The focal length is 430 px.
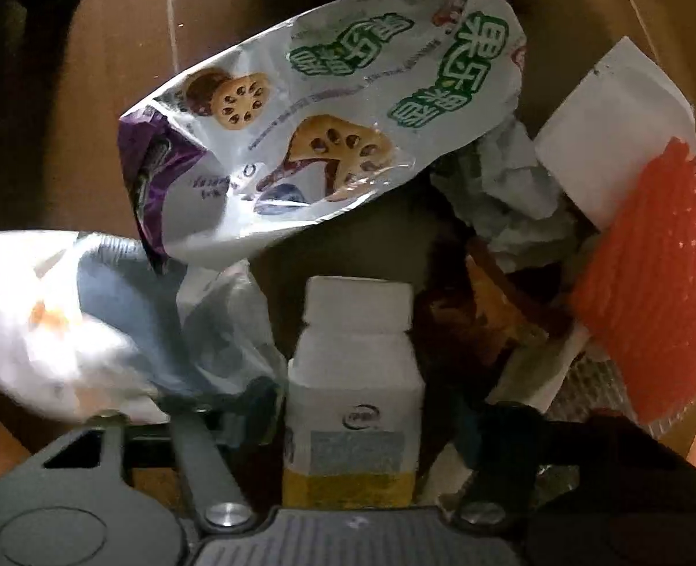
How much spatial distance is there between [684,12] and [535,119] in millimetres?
177

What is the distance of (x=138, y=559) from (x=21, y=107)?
0.218 m

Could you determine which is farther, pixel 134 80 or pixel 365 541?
pixel 134 80

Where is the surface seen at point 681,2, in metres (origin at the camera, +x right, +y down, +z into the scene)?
(0.229, -0.195, 0.185)

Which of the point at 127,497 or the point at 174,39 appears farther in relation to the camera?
the point at 174,39

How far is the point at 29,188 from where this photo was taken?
165 mm

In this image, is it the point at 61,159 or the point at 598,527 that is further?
the point at 61,159

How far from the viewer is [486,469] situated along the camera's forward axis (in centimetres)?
7.2

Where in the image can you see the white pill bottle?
(355, 360)

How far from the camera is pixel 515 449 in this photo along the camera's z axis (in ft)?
0.257

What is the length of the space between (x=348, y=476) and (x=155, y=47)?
0.195m

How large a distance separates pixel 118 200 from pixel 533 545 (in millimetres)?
193

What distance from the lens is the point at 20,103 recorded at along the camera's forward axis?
6.33 inches

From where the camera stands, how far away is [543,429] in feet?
0.281

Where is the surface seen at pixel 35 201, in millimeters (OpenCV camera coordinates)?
(-149, -39, 166)

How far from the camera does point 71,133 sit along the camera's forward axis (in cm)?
16.6

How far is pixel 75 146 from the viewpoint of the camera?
0.167 metres

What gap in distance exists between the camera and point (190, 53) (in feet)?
0.558
